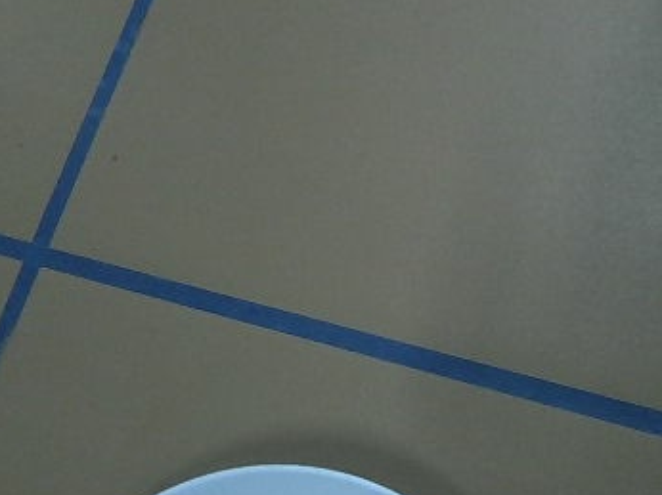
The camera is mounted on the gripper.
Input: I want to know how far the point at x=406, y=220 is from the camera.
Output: About 40 centimeters.
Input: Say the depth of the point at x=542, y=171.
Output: About 40 centimeters.
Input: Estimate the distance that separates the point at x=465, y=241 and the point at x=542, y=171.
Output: About 5 centimeters.
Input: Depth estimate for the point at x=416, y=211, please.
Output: About 40 centimeters.
